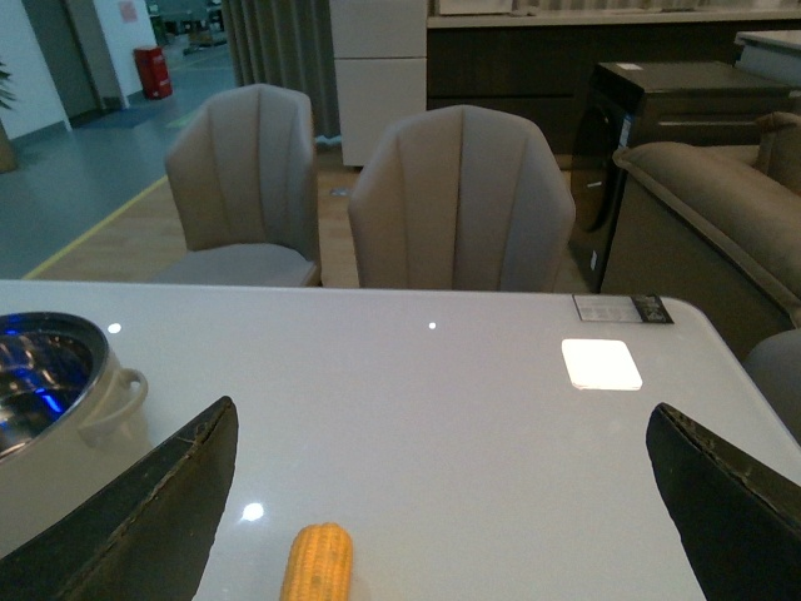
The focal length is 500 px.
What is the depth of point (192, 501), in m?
0.08
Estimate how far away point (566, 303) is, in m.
0.80
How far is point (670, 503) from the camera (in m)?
0.09
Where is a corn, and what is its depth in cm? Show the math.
Location: (321, 556)
Edges: (288, 562), (351, 562)
Size in the image = 351 − 288 = 63 px
True size ≈ 4.8 cm
Depth = focal length × true size / size in the image = 500 × 4.8 / 63 = 38.1 cm
